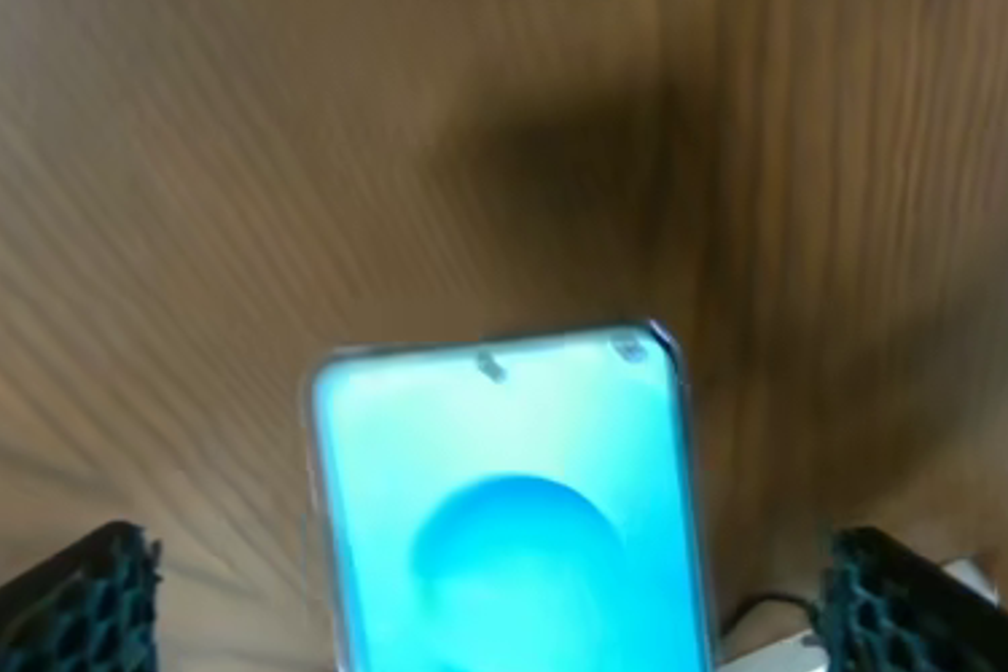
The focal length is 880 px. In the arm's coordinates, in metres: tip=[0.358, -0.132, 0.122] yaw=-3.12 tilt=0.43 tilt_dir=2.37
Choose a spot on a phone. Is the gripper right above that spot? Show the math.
Phone: pixel (522, 633)
Where the gripper would land: (293, 20)
Offset right in the image ≈ 0.016 m
Offset up in the image ≈ -0.069 m
Image right, in the arm's axes = (cos(yaw), sin(yaw)) = (cos(-3.12), sin(-3.12)) = (-1.000, -0.022)
Image up, in the arm's axes = (-sin(yaw), cos(yaw)) = (0.022, -1.000)
Move = offset right × image right + offset up × image up = 0.016 × (-1.000, -0.022) + (-0.069) × (0.022, -1.000) = (-0.018, 0.069) m
New position = tip + move = (0.358, -0.132) + (-0.018, 0.069) = (0.340, -0.063) m
Distance to move = √((-0.018)² + 0.069²) = 0.071 m
Lined up (within 0.02 m)? 0.071 ≥ 0.02, so no
